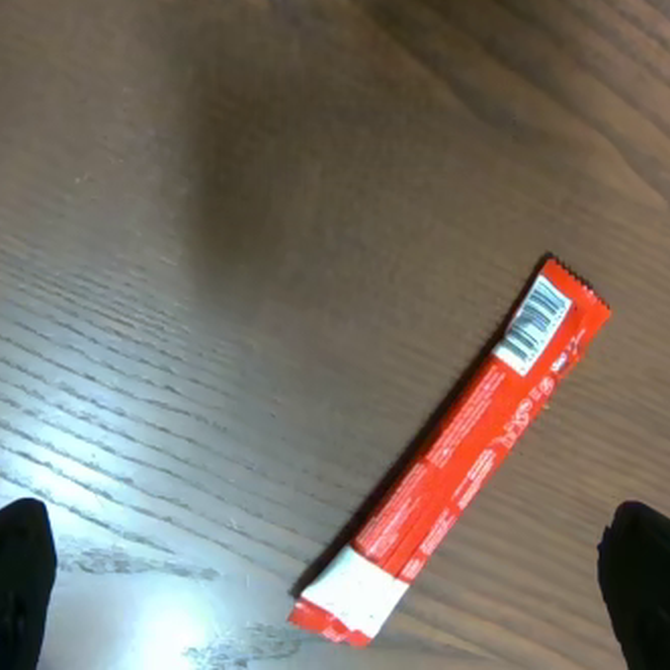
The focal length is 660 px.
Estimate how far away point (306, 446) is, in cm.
23.1
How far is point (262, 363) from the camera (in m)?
0.23
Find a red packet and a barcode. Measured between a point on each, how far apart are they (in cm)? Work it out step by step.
Red packet: pixel (347, 602), depth ≈ 23.1 cm
Barcode: pixel (541, 316), depth ≈ 23.0 cm
Offset in the image plane ≈ 12.2 cm
Depth offset = 23.1 − 23.0 = 0.1 cm
Straight-line distance = √(offset in the image plane² + depth offset²) = √(12.2² + 0.1²) = 12.2 cm
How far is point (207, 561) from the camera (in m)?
0.23
